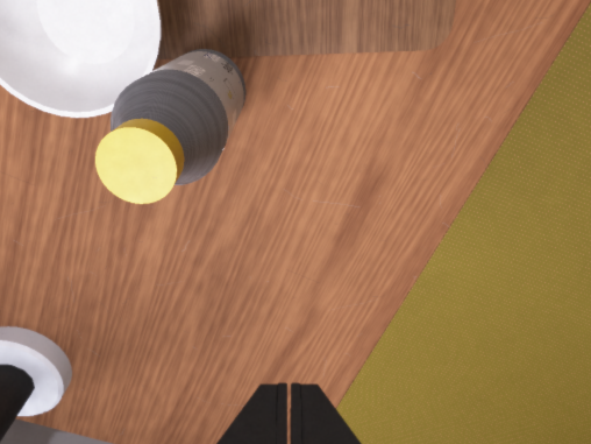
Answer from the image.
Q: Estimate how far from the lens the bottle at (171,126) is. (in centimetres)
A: approximately 18.1 centimetres
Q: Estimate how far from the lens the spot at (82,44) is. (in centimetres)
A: approximately 28.8 centimetres
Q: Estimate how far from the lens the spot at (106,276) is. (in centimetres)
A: approximately 37.2 centimetres
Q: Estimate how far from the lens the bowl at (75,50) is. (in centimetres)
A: approximately 29.0 centimetres
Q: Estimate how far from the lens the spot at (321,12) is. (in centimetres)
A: approximately 28.4 centimetres
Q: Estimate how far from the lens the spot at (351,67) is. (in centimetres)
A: approximately 29.9 centimetres
